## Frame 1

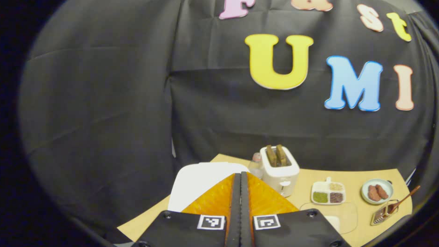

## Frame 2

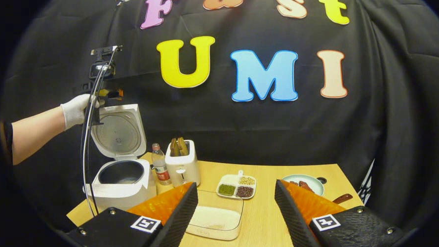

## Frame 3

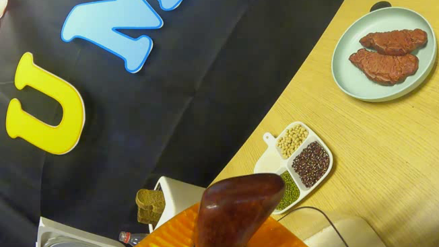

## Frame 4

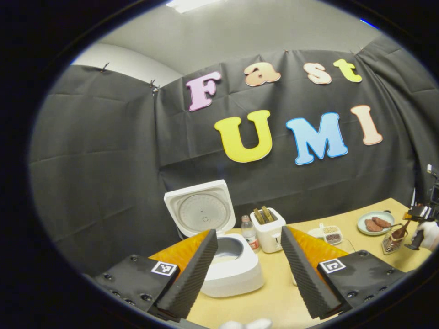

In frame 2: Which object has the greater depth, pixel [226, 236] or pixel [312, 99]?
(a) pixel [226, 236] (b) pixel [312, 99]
b
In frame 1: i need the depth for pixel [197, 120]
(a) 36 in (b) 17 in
a
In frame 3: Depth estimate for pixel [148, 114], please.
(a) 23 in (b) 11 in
a
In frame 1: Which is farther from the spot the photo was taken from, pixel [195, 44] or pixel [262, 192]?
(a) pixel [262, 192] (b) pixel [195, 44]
b
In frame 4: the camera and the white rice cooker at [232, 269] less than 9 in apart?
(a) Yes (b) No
b
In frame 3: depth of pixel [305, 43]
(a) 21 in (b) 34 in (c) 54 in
a
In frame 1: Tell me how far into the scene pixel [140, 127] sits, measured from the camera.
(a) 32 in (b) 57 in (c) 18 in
a
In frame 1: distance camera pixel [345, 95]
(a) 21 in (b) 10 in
a
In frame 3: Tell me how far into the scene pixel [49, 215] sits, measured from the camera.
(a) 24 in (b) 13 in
a
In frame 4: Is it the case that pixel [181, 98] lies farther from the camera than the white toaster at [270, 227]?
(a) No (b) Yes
b
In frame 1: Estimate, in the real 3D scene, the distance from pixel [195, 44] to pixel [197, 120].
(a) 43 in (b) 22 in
b
